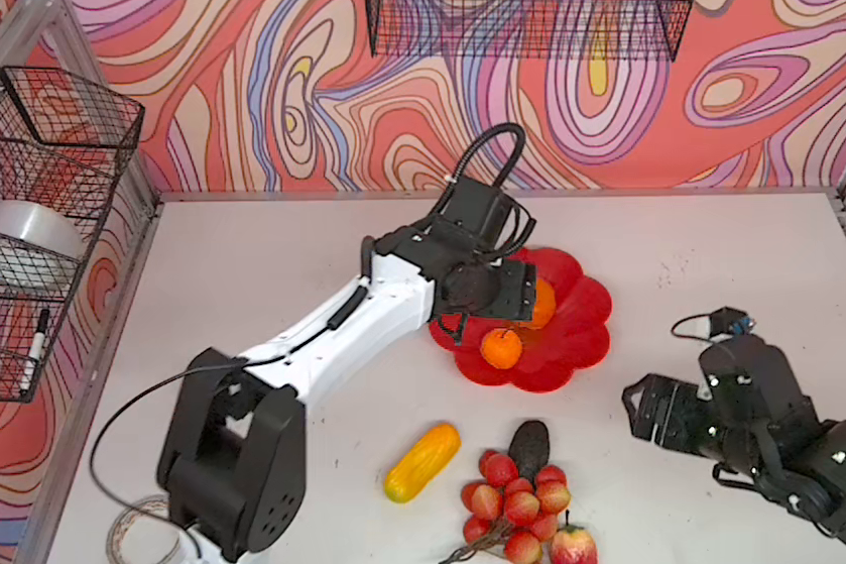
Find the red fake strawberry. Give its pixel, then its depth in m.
(574, 553), 0.820 m
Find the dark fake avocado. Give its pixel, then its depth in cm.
(529, 446), 90.6 cm
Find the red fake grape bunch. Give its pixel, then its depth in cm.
(508, 514), 81.1 cm
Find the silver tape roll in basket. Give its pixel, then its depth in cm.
(15, 245), 71.4 cm
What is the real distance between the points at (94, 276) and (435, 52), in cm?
61.3
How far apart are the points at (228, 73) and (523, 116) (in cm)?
45.5
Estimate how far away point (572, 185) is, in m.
1.274
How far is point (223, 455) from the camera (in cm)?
52.7
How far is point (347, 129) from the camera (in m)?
1.187
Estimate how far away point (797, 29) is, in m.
1.061
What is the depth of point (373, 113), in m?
1.161
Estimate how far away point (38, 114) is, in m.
0.990
